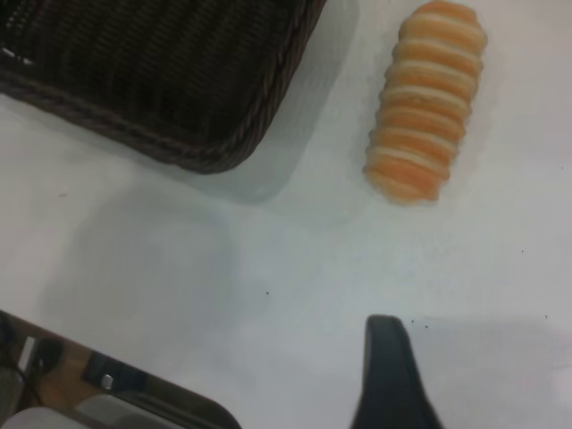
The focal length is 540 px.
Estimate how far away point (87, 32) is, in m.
0.466
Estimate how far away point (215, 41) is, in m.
0.448
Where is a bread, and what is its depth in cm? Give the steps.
Pixel: (429, 97)
Endpoints: (382, 90), (470, 115)
Size in pixels = √((470 − 382)² + (115 − 90)²) = 91 px
Real size ≈ 6.4 cm
Depth = focal length × real size / size in pixels = 540 × 6.4 / 91 = 38.0 cm
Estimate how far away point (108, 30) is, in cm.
46.4
